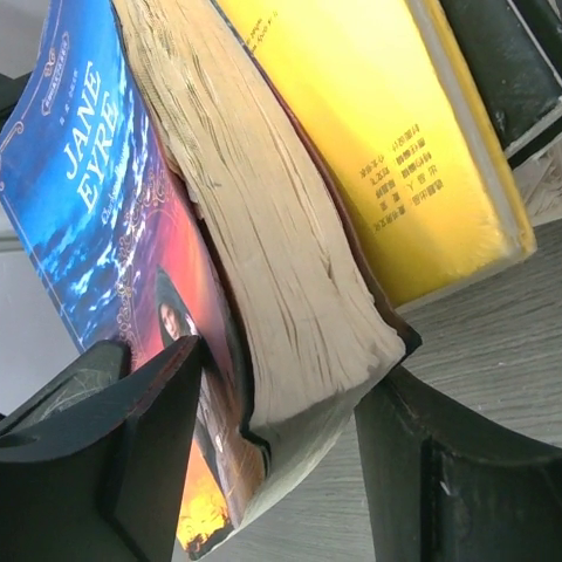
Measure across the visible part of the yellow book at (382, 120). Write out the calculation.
Real span ≈ 3.8 cm
Edge pixels: (322, 156), (468, 71)
Span in the image = sqrt((468 - 322)^2 + (156 - 71)^2) = 169 px
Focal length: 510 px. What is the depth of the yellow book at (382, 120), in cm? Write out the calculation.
Distance from the camera = focal length * real span / span in the image = 510 * 3.8 / 169 = 11.5 cm
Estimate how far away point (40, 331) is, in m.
0.872
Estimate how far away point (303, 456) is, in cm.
11.9
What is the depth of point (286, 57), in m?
0.132
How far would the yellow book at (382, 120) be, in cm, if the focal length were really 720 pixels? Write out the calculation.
Distance from the camera = focal length * real span / span in the image = 720 * 3.8 / 169 = 16.2 cm
